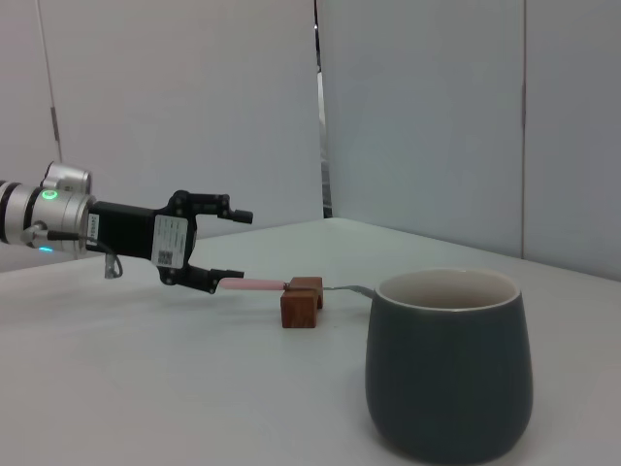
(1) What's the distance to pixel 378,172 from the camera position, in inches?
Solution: Its depth is about 36.2in.
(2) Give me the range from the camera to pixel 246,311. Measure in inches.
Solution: Looks like 22.8in.
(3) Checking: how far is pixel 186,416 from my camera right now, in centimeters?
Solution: It's about 38.2cm away.
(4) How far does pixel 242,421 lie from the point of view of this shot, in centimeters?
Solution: Depth: 37.4cm.
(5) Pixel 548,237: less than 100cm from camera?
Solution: Yep.
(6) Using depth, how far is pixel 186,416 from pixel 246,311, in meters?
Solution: Around 0.202m, point to point.
